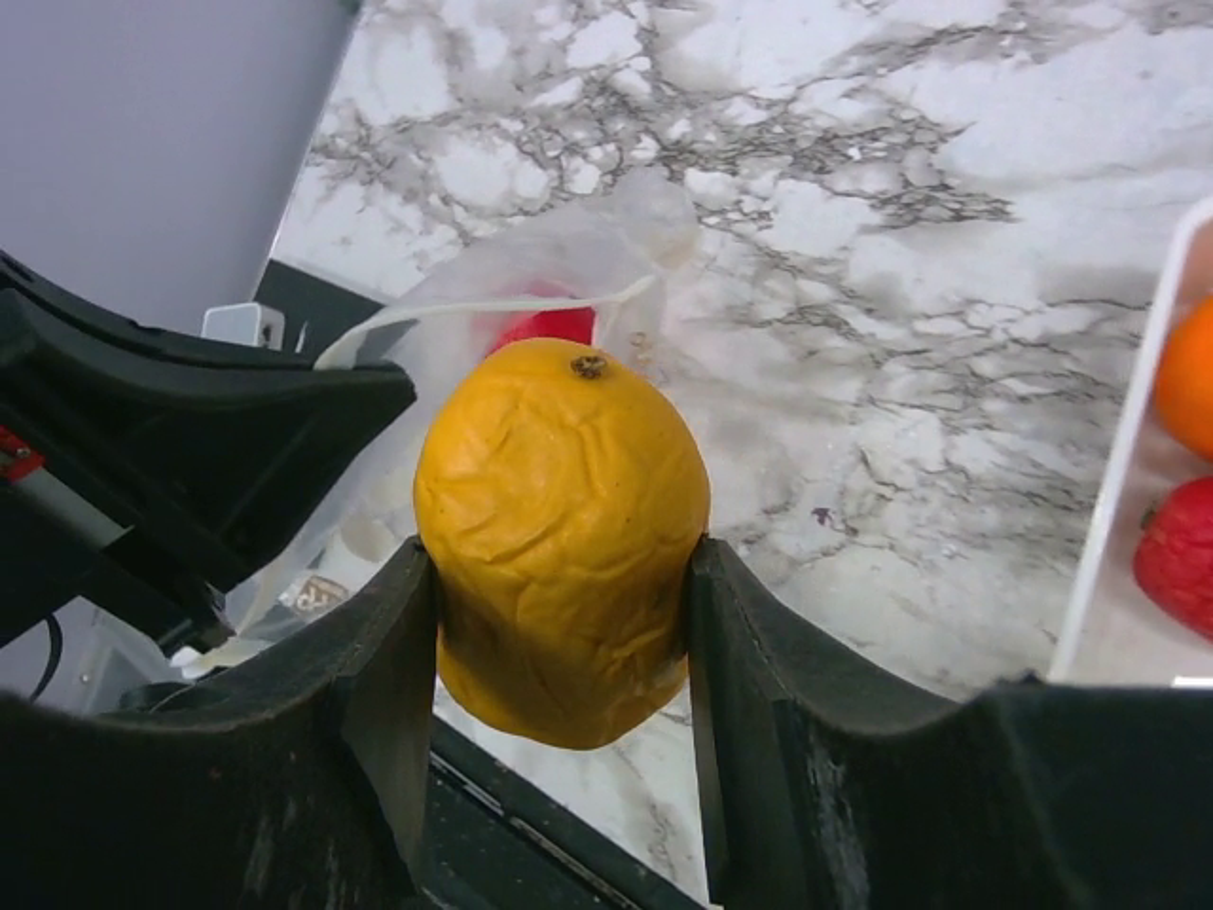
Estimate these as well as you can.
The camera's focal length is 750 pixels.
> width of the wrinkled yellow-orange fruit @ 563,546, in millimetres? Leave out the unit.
48
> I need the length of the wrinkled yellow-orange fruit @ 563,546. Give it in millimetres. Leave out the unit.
73
